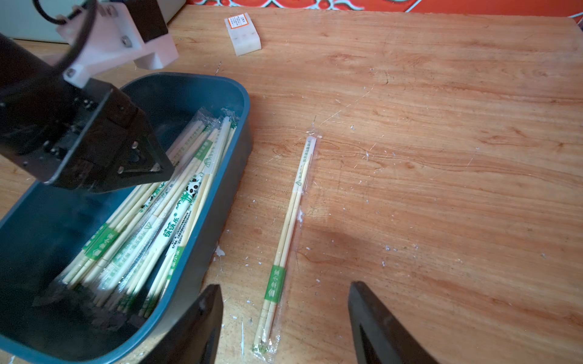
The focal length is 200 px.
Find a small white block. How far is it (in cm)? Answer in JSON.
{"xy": [241, 31], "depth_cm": 37.1}
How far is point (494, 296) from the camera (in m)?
0.17
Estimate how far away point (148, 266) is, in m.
0.19
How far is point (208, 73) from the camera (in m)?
0.35
